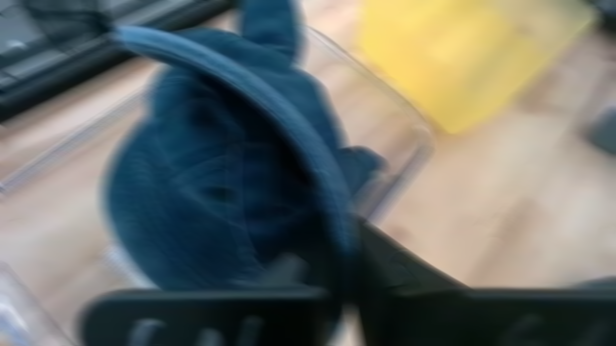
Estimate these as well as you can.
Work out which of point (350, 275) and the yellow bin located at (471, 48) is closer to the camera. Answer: Point (350, 275).
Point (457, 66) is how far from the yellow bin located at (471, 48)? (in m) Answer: Approx. 0.047 meters.
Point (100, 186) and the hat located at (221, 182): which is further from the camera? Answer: Point (100, 186).
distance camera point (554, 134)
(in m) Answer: Approx. 0.388 meters.
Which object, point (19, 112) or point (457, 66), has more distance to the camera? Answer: Point (457, 66).
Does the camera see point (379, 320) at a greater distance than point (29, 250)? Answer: No.
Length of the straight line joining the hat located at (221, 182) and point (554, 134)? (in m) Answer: Approx. 0.439 meters.
